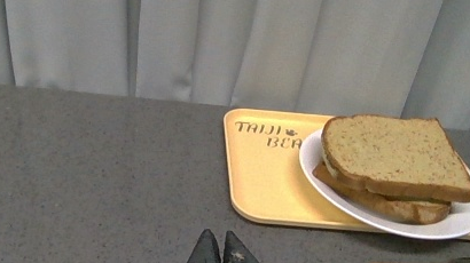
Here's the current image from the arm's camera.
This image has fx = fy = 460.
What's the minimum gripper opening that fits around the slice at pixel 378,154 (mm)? 148 millimetres
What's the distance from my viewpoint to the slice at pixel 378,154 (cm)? 48.1 centimetres
